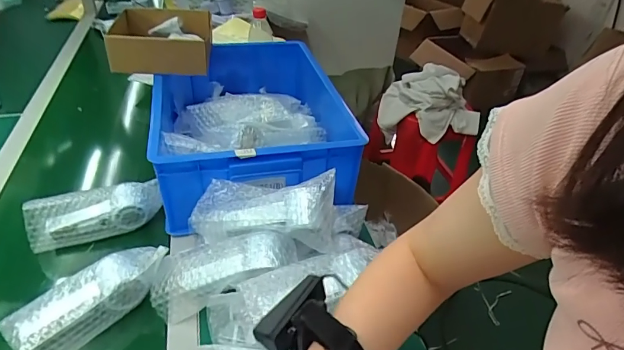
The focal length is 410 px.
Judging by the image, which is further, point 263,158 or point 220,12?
point 220,12

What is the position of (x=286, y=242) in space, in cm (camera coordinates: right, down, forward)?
(-3.5, 9.3, 56.9)

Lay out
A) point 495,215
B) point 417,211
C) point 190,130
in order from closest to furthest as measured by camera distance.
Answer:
point 495,215
point 190,130
point 417,211

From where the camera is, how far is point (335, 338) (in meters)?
0.32

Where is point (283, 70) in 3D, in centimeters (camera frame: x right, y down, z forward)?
(-6.5, -24.2, 95.6)

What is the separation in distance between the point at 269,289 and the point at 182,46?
49.7cm

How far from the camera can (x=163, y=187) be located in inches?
25.06

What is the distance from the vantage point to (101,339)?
570mm

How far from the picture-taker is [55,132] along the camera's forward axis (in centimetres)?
128.5

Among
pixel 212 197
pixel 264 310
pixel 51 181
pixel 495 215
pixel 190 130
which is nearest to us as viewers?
pixel 495 215

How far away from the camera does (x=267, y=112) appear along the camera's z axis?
0.80 m

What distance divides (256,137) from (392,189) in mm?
881

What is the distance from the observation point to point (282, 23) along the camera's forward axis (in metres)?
1.62

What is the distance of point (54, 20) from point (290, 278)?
4.811ft

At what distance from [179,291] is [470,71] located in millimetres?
2218

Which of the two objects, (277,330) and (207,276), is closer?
(277,330)

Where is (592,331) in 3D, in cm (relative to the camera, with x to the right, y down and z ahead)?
(13.1, 7.4, 19.4)

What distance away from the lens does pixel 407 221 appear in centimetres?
161.2

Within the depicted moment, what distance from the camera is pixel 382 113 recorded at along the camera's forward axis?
1505 mm

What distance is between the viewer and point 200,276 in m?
0.55

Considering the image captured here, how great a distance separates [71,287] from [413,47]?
8.124 ft

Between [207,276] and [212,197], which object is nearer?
[207,276]

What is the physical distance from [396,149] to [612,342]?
1403 millimetres
